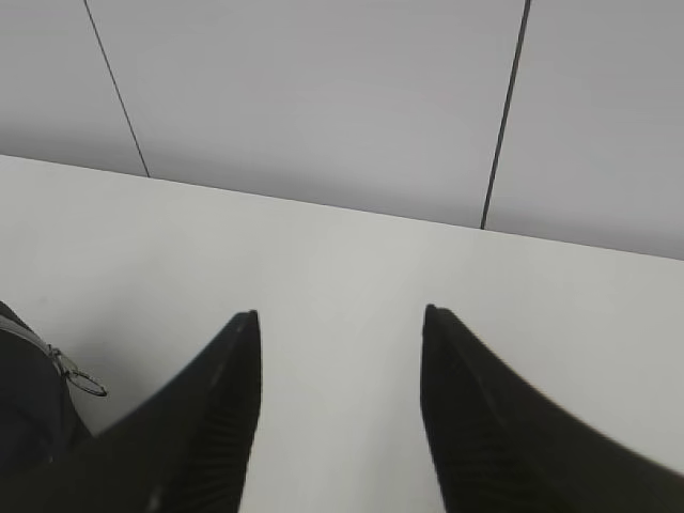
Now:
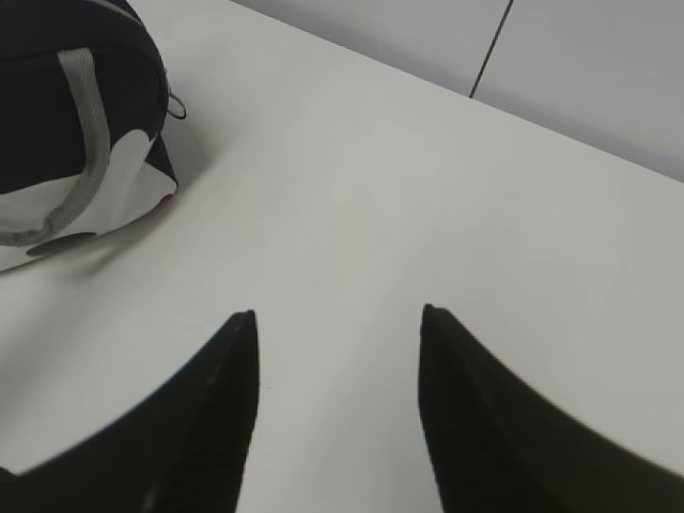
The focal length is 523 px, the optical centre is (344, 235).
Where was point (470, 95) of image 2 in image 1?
[479, 226]
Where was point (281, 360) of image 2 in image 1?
out of view
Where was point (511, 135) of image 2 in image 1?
[549, 271]
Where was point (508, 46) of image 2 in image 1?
[511, 166]
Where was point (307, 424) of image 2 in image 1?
out of view
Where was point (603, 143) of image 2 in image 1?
[668, 249]
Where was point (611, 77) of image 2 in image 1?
[659, 175]
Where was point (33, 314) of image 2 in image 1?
out of view
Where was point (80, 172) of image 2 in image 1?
out of view
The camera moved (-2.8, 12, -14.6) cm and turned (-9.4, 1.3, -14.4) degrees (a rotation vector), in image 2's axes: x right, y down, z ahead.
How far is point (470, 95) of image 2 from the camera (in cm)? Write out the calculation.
In image 1: (479, 226)
Lens distortion: small
With the camera's turn undone = (479, 226) rotated by (9.4, -1.3, 14.4) degrees = (477, 173)
Parallax in y = 173 - 95 = 78 px
Pixels from centre = 173 - 235 = -62 px
Depth = (focal length * move down - pixels from centre * move ahead) / parallax = (523 * 12 - (-62) * (-14.6)) / 78 = (6276 - 905.2) / 78 = 5370.8 / 78 = 68.9 cm
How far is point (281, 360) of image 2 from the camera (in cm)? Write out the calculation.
In image 1: out of view, so can't triangulate
Estimated depth ~ 43.6 cm
